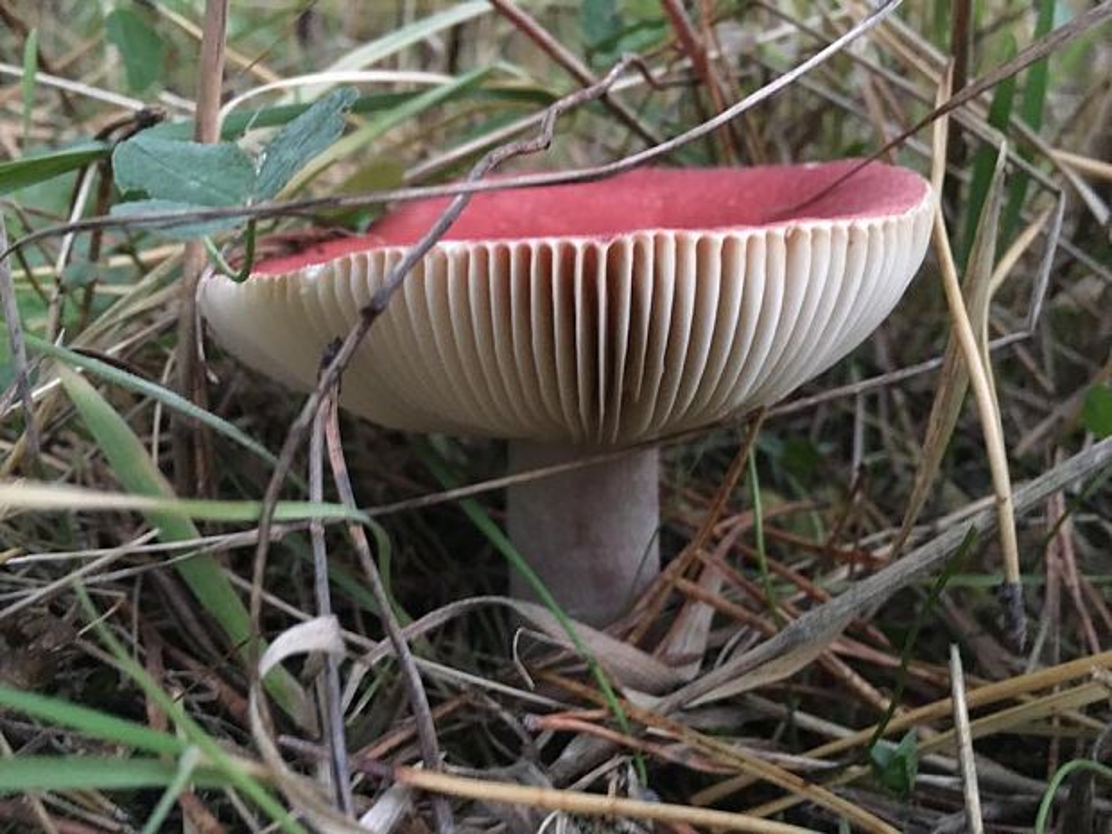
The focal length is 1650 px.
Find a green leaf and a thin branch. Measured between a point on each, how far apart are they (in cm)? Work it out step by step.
Green leaf: pixel (171, 526), depth ≈ 18.9 cm
Thin branch: pixel (323, 608), depth ≈ 17.2 cm
Gap across the image ≈ 2.1 cm
Depth gap = 18.9 - 17.2 = 1.7 cm
Total distance = √(gap across the image² + depth gap²) = √(2.1² + 1.7²) = 2.7 cm
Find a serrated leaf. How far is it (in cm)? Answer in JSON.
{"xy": [183, 171], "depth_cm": 18.8}
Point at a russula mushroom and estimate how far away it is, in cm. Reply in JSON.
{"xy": [592, 329], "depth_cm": 19.1}
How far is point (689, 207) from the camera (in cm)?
24.0
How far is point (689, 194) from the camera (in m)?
0.242
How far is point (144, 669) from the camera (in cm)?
20.3
